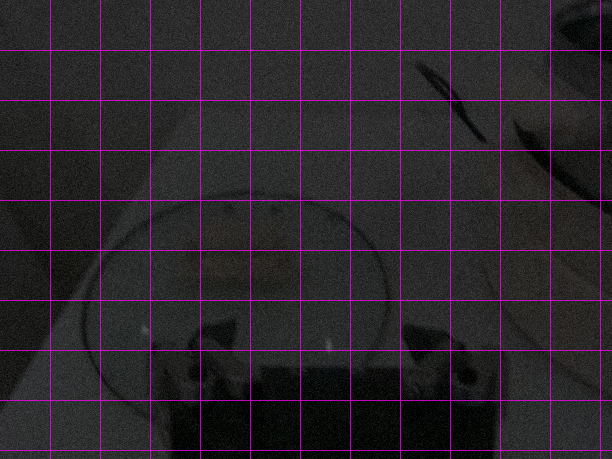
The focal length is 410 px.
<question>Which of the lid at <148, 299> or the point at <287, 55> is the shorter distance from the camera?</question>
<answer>The lid at <148, 299></answer>
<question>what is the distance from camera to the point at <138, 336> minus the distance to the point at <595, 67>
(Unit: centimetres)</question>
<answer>10.0 cm</answer>
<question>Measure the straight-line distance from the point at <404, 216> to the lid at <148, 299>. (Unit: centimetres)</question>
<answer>28.4 cm</answer>
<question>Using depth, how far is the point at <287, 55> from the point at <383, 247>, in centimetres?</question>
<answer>34.5 cm</answer>
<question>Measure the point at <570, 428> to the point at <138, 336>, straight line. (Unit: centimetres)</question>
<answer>33.7 cm</answer>
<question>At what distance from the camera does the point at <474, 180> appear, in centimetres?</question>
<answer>51.9 cm</answer>
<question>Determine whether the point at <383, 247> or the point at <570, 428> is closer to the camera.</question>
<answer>The point at <570, 428></answer>
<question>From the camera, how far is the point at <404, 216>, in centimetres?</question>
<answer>46.7 cm</answer>
